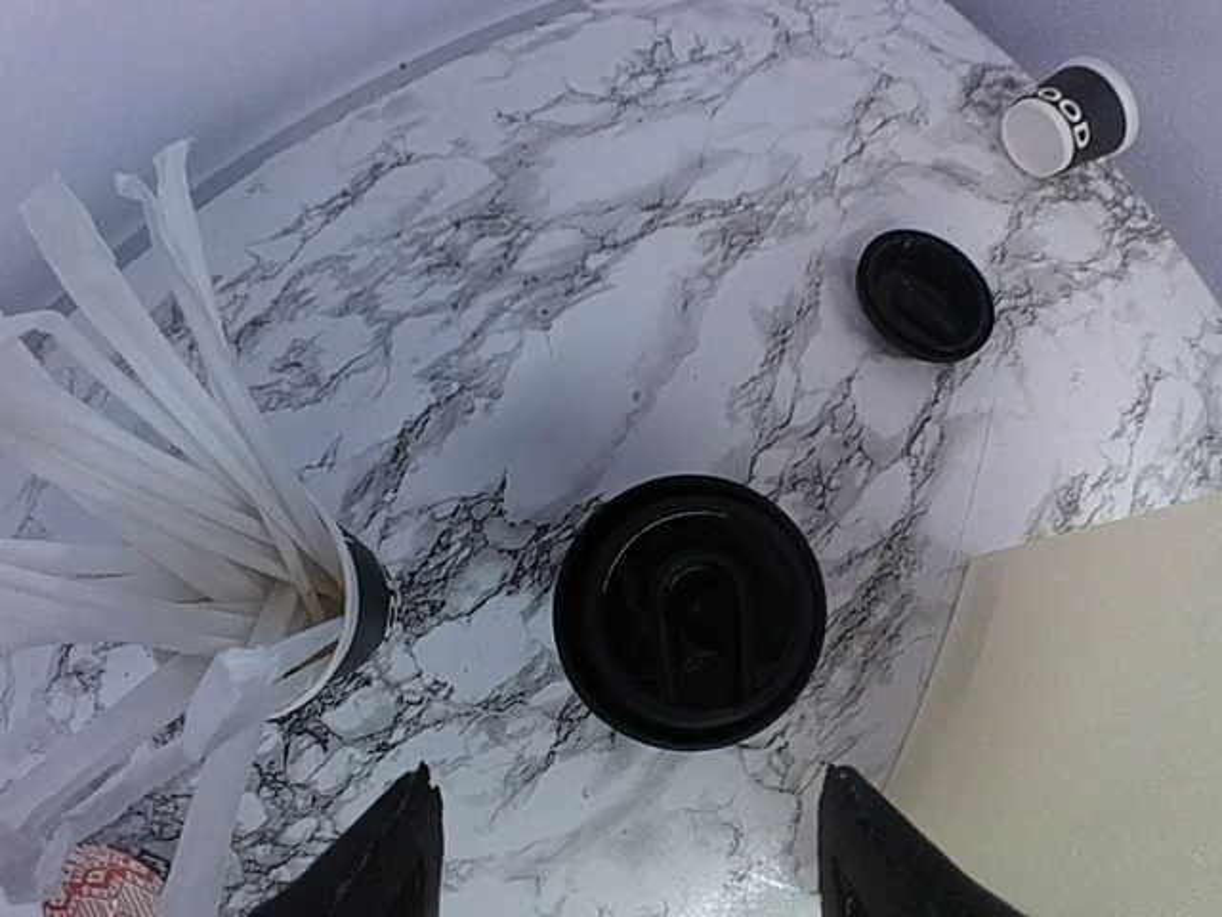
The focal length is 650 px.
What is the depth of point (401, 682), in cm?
28.8
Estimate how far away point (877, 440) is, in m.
0.338
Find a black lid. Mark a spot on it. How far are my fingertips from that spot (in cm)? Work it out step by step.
Where the fingertips would meet: pixel (629, 807), depth ~ 9.3 cm
Black lid: pixel (690, 591), depth ~ 19.0 cm
Forward = object depth - fingertip depth = 19.0 - 9.3 = 9.7 cm
Right of the fingertips ~ 1.9 cm
Down from the fingertips ~ -1.8 cm
Straight-line distance = sqrt(forward**2 + right**2 + down**2) = sqrt(9.7**2 + 1.9**2 + (-1.8)**2) = 10.0 cm
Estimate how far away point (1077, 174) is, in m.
0.416
